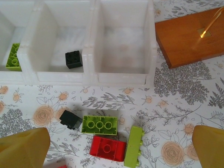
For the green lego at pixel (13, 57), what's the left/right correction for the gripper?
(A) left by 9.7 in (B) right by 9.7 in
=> A
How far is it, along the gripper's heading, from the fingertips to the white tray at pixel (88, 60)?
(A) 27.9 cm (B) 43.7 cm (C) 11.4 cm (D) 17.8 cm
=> D
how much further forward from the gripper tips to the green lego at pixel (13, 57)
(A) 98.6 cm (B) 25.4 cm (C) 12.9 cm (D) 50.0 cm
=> B
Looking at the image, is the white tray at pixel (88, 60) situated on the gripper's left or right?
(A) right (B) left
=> B
